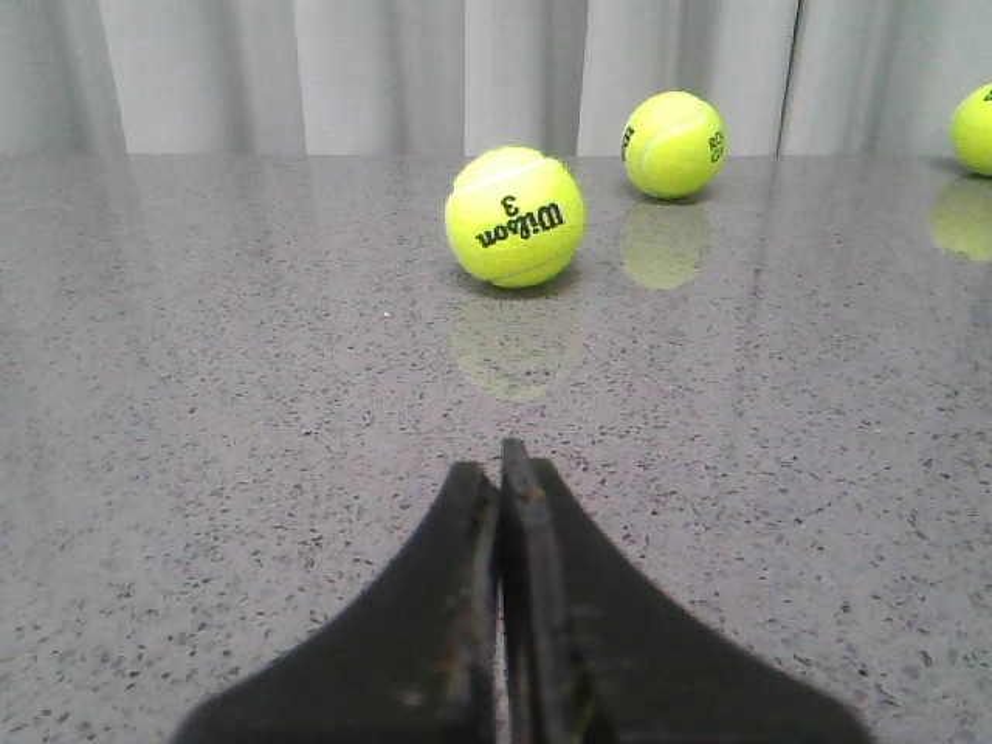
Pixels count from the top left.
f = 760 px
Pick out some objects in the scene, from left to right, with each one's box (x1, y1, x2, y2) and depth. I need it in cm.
- yellow tennis ball: [445, 147, 584, 288], 35.5 cm
- yellow tennis ball: [622, 91, 727, 198], 48.5 cm

